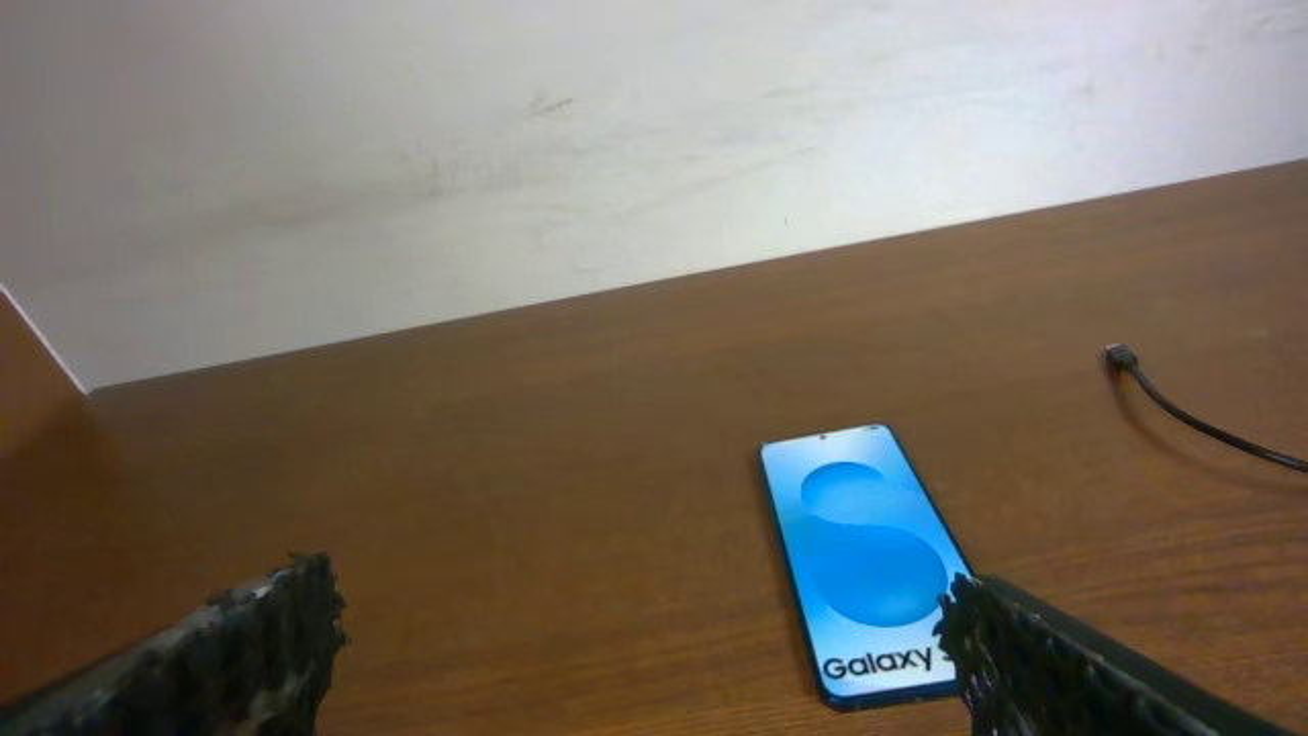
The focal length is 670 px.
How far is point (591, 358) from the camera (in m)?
0.520
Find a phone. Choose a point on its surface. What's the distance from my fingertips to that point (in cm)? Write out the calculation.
Where the fingertips would meet: pixel (648, 604), depth ~ 9.5 cm
Phone: pixel (873, 559), depth ~ 29.8 cm
Ahead = object depth - fingertip depth = 29.8 - 9.5 = 20.3 cm
Right of the fingertips ~ 9.9 cm
Down from the fingertips ~ 5.2 cm
Distance = sqrt(ahead**2 + right**2 + down**2) = sqrt(20.3**2 + 9.9**2 + 5.2**2) = 23.2 cm
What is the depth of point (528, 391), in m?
0.494
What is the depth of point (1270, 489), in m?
0.296
